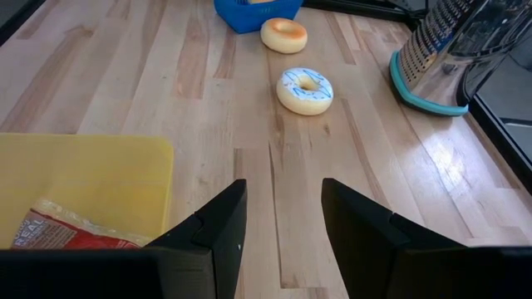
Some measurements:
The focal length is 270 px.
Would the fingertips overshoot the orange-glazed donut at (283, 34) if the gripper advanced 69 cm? yes
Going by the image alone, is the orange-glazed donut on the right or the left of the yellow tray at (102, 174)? right
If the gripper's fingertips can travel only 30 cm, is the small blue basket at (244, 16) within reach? no
